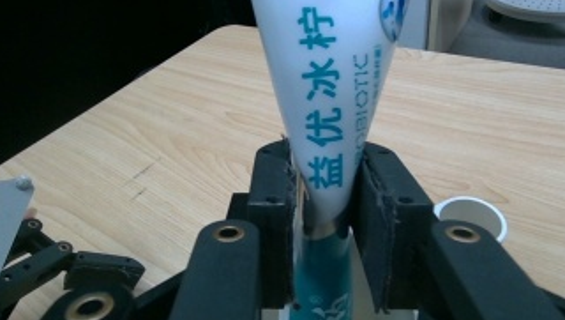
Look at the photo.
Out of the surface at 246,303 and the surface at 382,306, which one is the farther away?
The surface at 382,306

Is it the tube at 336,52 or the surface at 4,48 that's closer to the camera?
The tube at 336,52

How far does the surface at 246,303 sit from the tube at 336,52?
Approximately 1.9 inches

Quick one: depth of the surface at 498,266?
Approximately 2.4 inches

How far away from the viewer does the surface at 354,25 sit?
Approximately 2.8 inches

